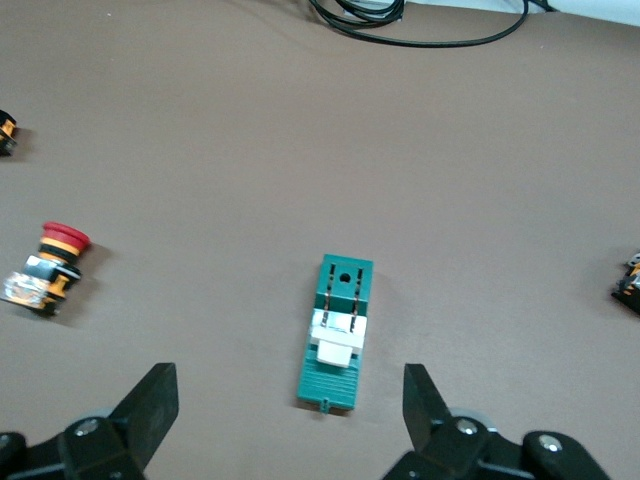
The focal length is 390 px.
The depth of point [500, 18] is 0.505 metres.
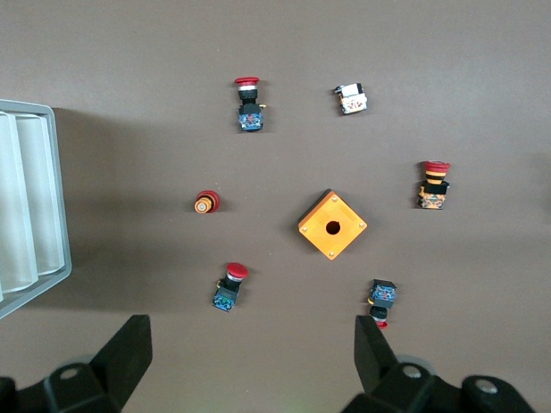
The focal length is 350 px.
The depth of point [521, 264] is 0.589 metres.
